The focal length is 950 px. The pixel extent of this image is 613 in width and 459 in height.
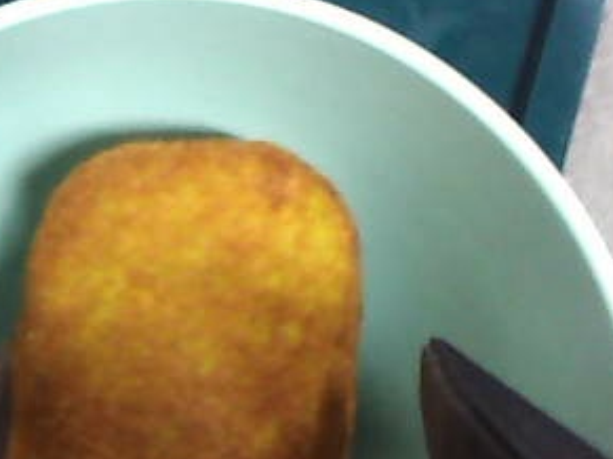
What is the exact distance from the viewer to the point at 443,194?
0.144 meters

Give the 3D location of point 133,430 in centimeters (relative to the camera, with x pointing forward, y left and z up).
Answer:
(13.1, 2.3, -2.7)

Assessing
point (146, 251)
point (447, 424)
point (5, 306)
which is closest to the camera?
point (447, 424)

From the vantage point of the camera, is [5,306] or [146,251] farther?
[5,306]

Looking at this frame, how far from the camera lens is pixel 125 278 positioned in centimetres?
13.3

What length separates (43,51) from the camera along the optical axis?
0.435 ft

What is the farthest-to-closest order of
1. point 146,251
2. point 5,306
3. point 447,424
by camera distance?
point 5,306 → point 146,251 → point 447,424

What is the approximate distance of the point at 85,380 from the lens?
0.432 ft

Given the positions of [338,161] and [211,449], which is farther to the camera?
[338,161]

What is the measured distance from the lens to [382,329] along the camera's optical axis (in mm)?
164

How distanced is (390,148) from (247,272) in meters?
0.030

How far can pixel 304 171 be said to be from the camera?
0.148 metres

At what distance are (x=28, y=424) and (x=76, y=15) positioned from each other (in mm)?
57

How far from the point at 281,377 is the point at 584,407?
40 mm

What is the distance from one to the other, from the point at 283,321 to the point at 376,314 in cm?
3.3

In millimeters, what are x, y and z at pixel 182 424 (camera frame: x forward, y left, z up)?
(131, 17, -26)

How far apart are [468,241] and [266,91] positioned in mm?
38

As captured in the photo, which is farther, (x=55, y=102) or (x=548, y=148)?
(x=548, y=148)

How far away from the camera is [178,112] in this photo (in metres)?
0.154

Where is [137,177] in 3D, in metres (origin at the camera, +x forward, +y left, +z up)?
(0.140, 0.025, 0.008)

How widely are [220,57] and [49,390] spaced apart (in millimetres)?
54

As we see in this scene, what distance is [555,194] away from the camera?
130 mm

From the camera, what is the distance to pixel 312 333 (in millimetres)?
138
